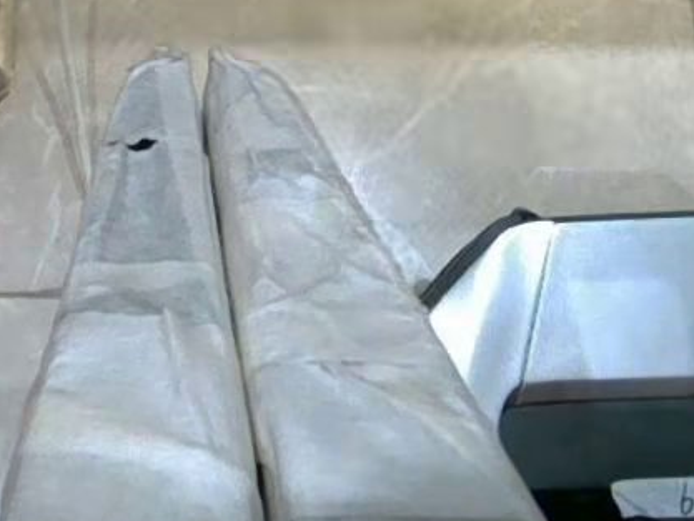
Prompt: The spot at (674,430) and the spot at (45,218): which one is nearer to the camera?
Response: spot at (674,430)

Prompt: The spot at (9,95) and the spot at (568,396): which one is nearer to the camera?
Response: spot at (568,396)

Prompt: Depth to the spot at (576,398), please. Give it in centimetres. Number only.
Response: 56.4

Prompt: Check: the spot at (651,387) nearer than 30 cm to camera? Write 1 for yes and 0 for no.
Response: 0

